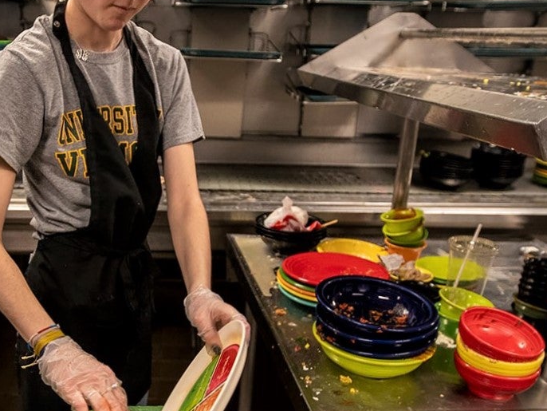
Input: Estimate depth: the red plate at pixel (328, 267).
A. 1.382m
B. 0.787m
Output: A
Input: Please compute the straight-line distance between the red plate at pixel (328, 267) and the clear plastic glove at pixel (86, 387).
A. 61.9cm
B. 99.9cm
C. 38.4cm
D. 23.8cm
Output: A
